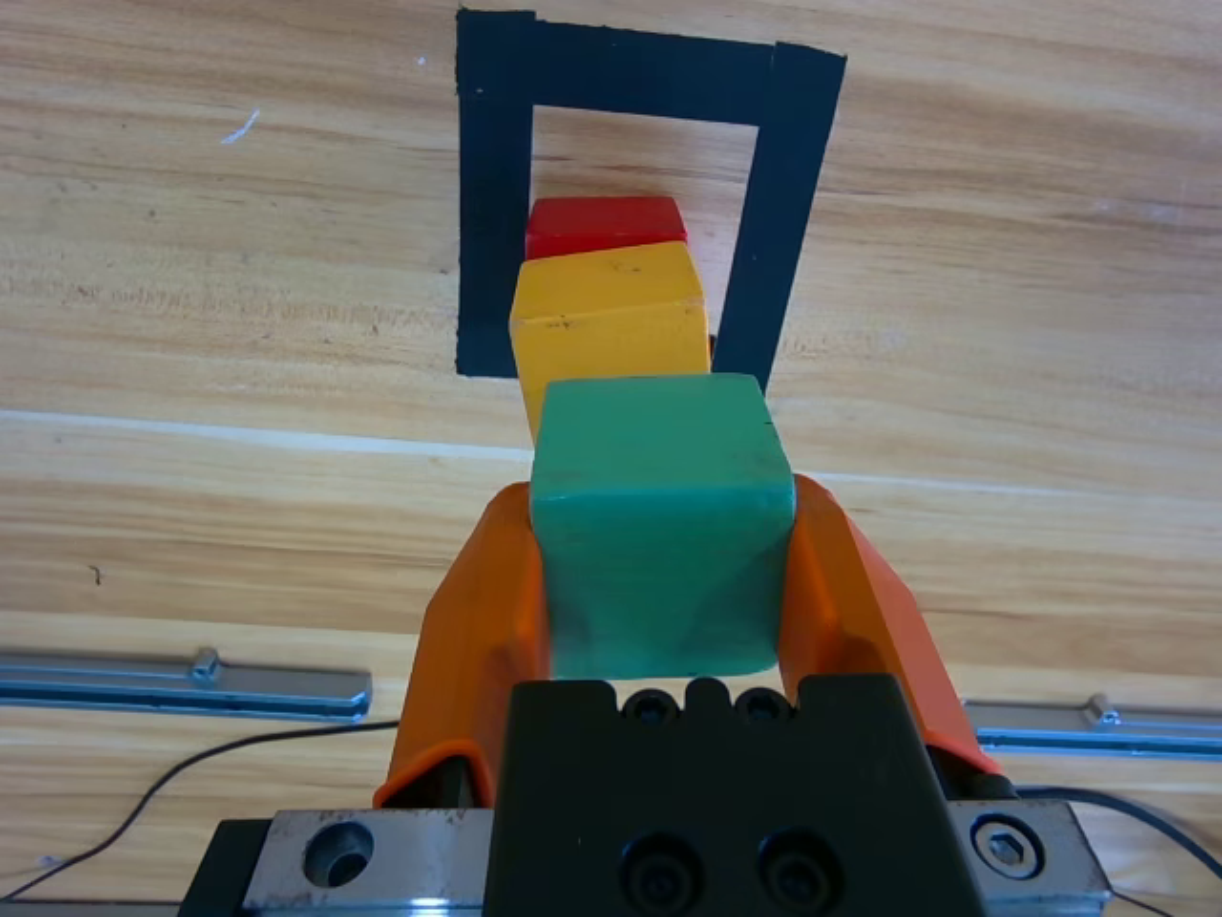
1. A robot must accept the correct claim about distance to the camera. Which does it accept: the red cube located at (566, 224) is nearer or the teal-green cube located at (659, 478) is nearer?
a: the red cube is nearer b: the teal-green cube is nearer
b: the teal-green cube is nearer
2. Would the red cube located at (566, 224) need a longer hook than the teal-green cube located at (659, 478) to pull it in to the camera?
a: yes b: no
a: yes
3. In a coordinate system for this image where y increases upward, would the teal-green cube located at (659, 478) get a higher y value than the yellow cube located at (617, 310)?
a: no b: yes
a: no
